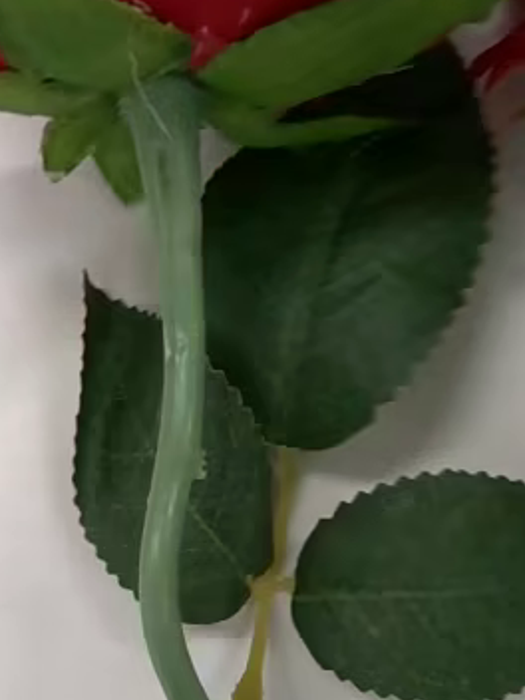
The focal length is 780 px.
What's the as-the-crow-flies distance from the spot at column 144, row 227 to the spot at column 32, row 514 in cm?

5.2 centimeters or so.

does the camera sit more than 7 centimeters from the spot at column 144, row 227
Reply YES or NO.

YES

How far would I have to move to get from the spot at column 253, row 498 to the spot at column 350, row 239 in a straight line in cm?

The distance is about 4.2 centimeters.

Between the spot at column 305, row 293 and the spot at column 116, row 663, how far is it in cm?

I'd say 6.5 centimeters.

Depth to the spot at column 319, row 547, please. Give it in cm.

The depth is 12.1 centimeters.

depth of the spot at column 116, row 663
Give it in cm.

I'd say 11.7 centimeters.

